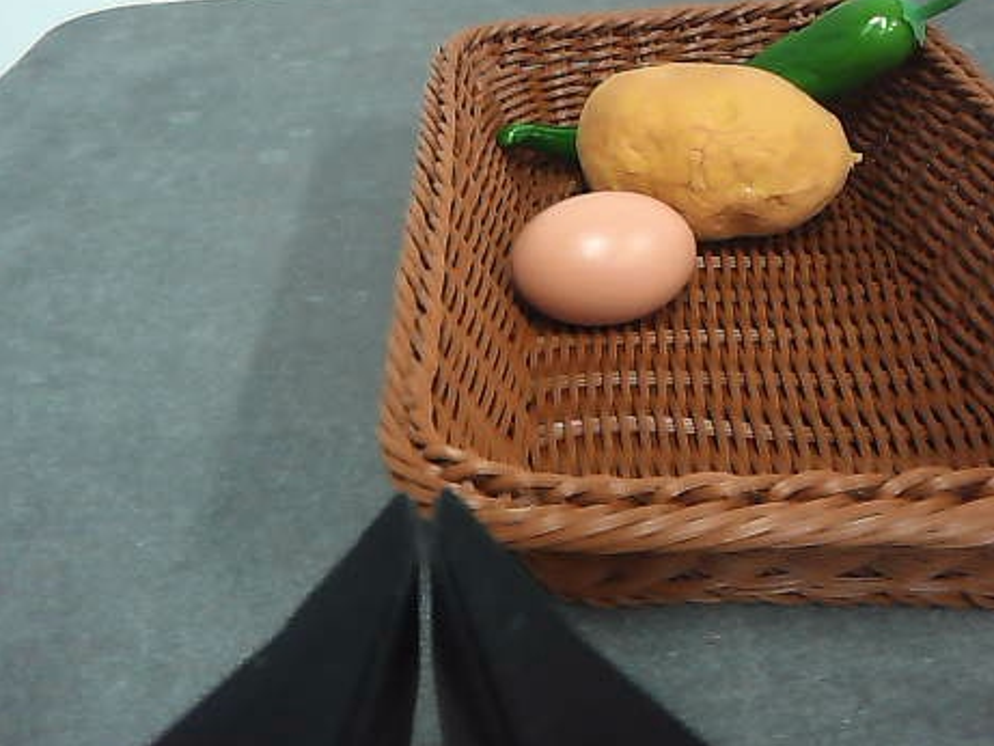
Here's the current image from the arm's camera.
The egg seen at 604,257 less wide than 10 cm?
Yes.
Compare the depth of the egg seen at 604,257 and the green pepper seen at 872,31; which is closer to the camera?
The egg.
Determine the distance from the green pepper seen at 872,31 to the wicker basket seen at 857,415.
16 cm.
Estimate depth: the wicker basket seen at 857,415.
28 cm.
